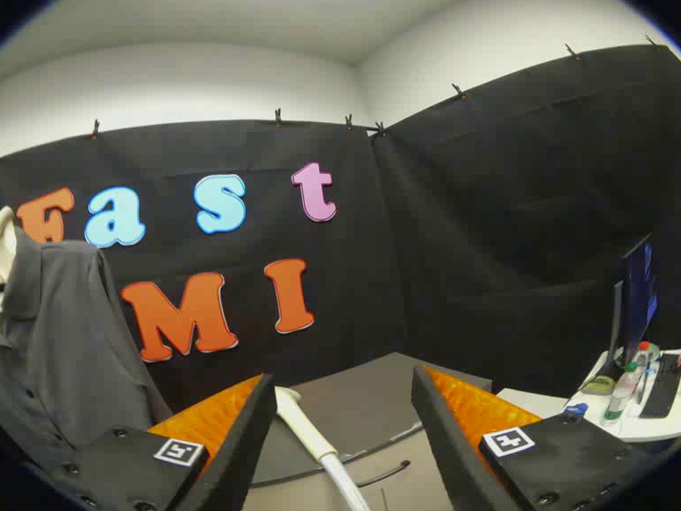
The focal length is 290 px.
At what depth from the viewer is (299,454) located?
333mm

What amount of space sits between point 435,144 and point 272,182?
81.4 cm

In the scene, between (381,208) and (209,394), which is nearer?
(209,394)

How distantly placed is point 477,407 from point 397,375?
55.1cm

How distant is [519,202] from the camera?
3.253ft

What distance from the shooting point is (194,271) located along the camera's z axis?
3.124 ft

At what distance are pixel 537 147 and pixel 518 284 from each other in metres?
0.64

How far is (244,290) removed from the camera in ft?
3.45

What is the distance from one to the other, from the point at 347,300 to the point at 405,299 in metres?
0.35

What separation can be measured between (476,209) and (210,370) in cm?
129.6

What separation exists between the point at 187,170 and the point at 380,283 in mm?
1067

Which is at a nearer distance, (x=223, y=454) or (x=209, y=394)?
(x=223, y=454)

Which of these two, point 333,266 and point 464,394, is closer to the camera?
point 464,394

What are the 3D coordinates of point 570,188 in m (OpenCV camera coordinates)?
(0.855, -0.288, 0.807)

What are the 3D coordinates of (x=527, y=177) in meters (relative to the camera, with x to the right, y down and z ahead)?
(0.739, -0.354, 0.950)

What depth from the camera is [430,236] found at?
1.37 metres

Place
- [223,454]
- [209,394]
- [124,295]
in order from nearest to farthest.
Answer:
[223,454] < [124,295] < [209,394]

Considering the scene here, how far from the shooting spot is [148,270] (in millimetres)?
859

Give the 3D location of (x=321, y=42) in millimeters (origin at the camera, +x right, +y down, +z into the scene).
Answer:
(-127, -1644, 1450)

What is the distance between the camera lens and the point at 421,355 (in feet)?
4.69

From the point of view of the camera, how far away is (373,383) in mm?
558

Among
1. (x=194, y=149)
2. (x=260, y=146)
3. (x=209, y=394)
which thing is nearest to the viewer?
(x=209, y=394)

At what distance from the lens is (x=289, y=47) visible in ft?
4.76
